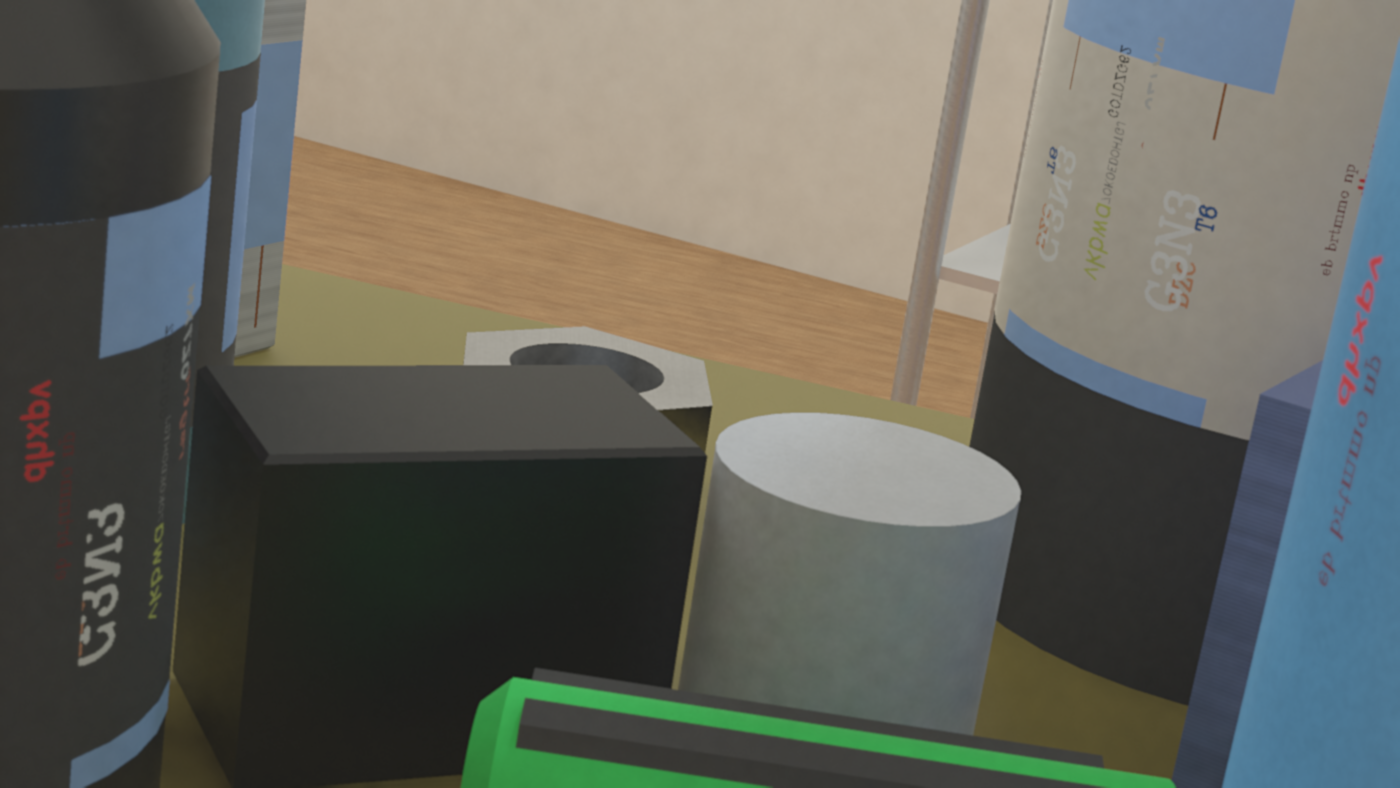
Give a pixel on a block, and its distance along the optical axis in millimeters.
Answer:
[418, 556], 274 millimeters

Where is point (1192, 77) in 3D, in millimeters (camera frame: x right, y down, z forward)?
(65, -42, 319)

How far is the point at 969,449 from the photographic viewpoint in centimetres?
29.9

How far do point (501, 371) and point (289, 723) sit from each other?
53mm

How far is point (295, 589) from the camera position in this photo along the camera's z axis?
269mm

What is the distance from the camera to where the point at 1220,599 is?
0.28m

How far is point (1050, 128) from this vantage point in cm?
34.5

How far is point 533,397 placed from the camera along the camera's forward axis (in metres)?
0.29

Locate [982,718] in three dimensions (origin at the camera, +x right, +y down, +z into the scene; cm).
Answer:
(3.8, 4.4, 32.4)

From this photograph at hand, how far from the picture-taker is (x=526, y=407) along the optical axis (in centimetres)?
29.0

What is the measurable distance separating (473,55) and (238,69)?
3858 millimetres

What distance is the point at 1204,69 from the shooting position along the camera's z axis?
12.49 inches

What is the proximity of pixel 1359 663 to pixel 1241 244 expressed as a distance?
0.492 ft

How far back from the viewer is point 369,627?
0.27 meters

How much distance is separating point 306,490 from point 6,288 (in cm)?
5.6

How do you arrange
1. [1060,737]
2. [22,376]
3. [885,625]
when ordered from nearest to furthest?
[22,376] → [885,625] → [1060,737]

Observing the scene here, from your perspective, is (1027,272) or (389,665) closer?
(389,665)

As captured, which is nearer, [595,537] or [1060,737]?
[595,537]
